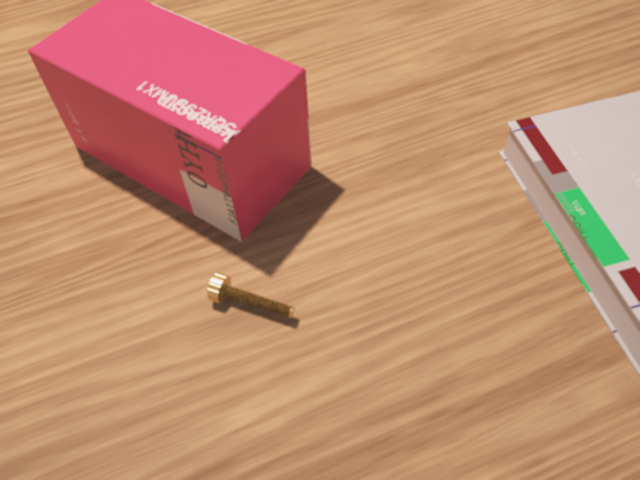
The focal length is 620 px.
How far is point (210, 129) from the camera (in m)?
0.284
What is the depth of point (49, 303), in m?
0.317
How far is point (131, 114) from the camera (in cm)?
30.5
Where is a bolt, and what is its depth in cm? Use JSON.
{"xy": [226, 290], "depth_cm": 30.7}
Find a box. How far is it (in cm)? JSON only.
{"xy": [180, 109], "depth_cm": 29.3}
